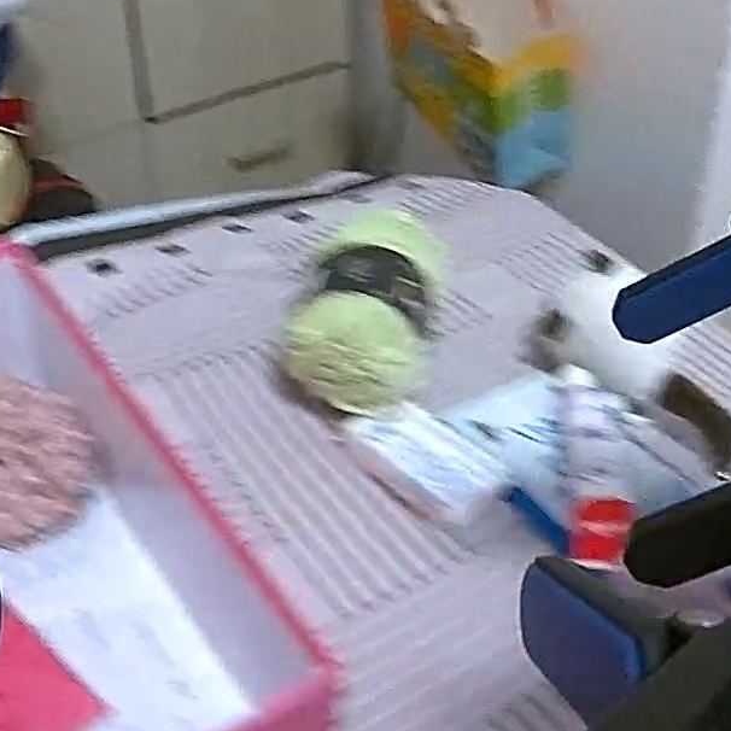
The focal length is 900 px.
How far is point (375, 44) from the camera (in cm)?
129.0
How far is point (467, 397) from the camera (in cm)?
49.3
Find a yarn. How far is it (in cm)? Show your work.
Pixel: (351, 350)
Opposite edges: (306, 300), (428, 323)
Size in the image = √((428 - 306)² + (323 - 300)²) = 124 px
Actual size ≈ 6.4 cm
Depth = focal length × actual size / size in the image = 900 × 6.4 / 124 = 46.5 cm
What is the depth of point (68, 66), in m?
1.100
